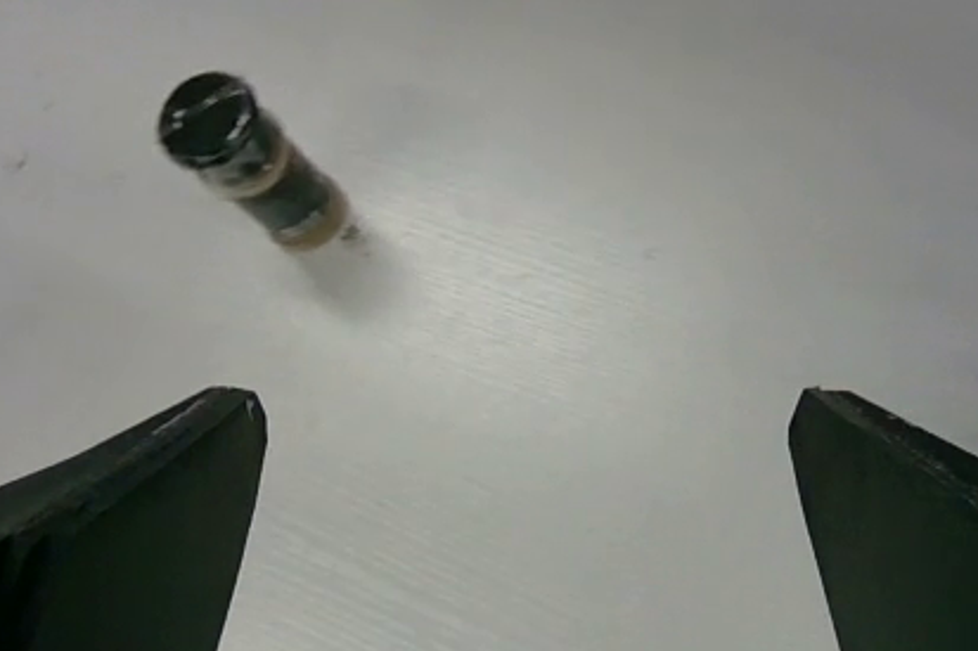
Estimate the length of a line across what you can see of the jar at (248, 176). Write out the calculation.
Actual size ≈ 3.5 cm
Endpoints: (224, 198), (290, 140)
Apparent size = √((290 − 224)² + (198 − 140)²) = 88 px
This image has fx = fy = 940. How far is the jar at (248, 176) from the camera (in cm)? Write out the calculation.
Depth = focal length × actual size / apparent size = 940 × 3.5 / 88 = 37.4 cm
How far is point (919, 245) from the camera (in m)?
0.406
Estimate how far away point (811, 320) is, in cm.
40.3
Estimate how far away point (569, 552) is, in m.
0.388
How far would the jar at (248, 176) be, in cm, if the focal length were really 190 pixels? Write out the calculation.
Depth = focal length × actual size / apparent size = 190 × 3.5 / 88 = 7.6 cm
